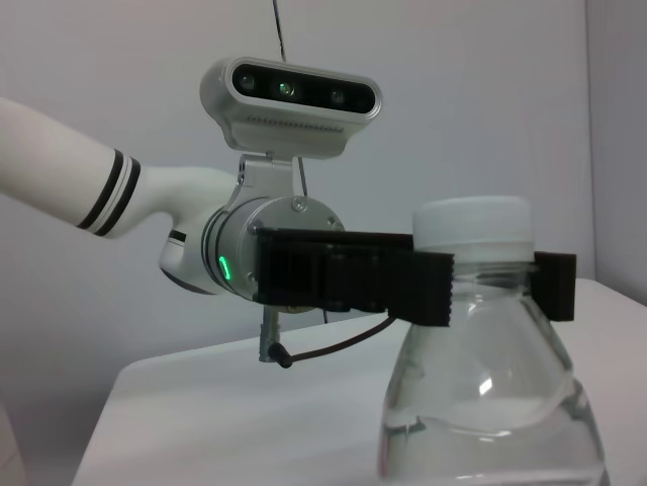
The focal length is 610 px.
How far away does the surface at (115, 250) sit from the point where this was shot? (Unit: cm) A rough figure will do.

Roughly 72 cm.

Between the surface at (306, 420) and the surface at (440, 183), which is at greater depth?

The surface at (440, 183) lies farther out.

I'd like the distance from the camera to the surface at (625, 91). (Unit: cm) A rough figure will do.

Approximately 70 cm.

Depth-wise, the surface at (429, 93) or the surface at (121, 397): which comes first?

That's the surface at (121, 397).

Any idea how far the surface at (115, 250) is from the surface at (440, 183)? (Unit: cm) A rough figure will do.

Around 40 cm, point to point.

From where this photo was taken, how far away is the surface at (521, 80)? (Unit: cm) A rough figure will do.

About 76 cm.

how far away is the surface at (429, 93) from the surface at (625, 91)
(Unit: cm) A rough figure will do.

About 22 cm, straight-line.

